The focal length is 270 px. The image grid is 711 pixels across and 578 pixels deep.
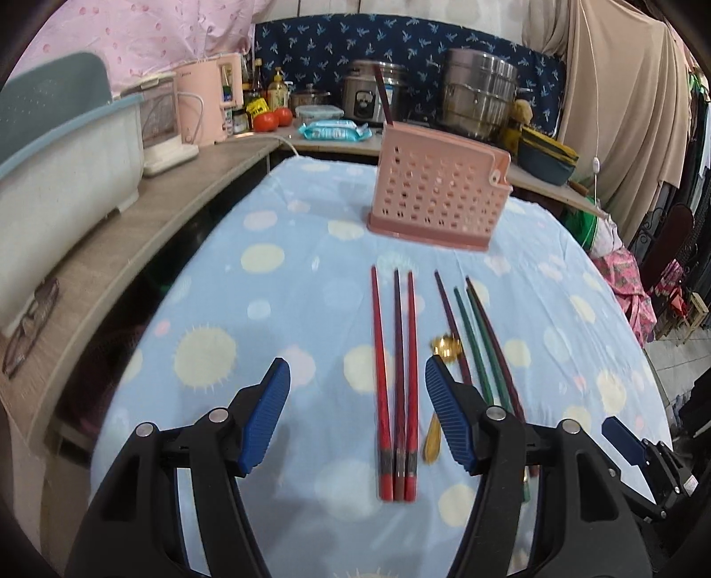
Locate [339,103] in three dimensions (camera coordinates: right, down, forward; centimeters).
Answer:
(-7.6, -84.3, 103.9)

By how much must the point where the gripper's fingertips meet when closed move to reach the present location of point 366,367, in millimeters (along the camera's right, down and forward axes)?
(9, 32, 92)

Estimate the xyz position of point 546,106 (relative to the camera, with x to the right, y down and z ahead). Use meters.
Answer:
(0.839, -0.802, 0.778)

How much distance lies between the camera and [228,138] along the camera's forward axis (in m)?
0.605

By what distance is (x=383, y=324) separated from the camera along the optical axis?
257mm

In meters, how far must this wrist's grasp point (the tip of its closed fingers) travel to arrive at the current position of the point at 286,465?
0.104

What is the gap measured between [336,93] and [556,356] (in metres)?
1.282

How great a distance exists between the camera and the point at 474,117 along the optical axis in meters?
0.707

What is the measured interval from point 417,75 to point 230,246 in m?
1.139

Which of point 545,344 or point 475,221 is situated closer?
point 545,344

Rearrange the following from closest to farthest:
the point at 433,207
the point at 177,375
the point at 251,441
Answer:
the point at 251,441, the point at 177,375, the point at 433,207

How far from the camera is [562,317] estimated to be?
0.284 meters

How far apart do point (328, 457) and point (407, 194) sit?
0.985ft

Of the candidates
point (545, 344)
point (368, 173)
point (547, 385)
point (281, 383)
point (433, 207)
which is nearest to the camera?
point (281, 383)

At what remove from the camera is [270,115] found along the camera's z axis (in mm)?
713

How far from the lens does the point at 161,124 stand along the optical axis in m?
0.454

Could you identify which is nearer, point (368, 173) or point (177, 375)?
point (177, 375)

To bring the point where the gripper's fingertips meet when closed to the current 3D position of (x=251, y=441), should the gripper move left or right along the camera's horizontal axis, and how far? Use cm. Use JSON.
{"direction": "left", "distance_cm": 3.0}

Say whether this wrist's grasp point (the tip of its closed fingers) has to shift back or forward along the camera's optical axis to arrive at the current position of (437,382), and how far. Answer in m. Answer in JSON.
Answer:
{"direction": "back", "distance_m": 0.031}

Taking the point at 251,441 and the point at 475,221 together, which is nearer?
the point at 251,441

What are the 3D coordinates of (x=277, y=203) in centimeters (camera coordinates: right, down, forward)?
(-12.1, -13.0, 39.5)

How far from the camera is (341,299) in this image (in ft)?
0.900

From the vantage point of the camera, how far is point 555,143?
0.702 m

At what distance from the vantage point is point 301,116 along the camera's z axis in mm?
740

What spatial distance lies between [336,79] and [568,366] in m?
1.306

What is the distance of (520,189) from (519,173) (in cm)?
6.3

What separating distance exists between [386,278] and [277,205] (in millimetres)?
213
